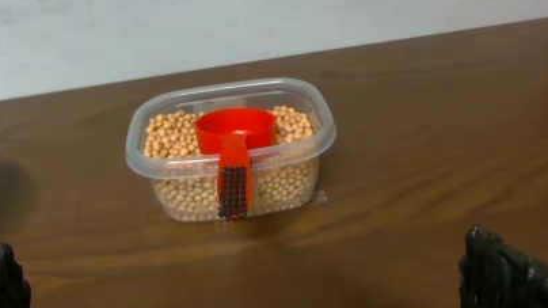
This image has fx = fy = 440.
Quick sanity check: the spot at <414, 86> more than 1000 millimetres out from the camera? -> no
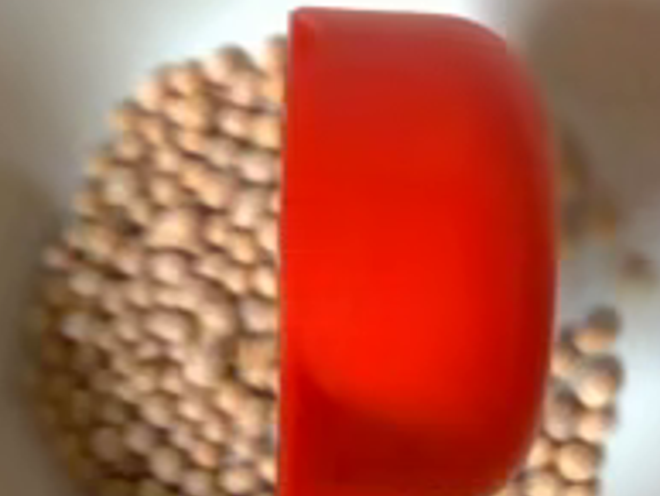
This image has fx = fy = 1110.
Quick sanity check: the spot at <203, 391> more than 100 millimetres out from the camera? -> yes
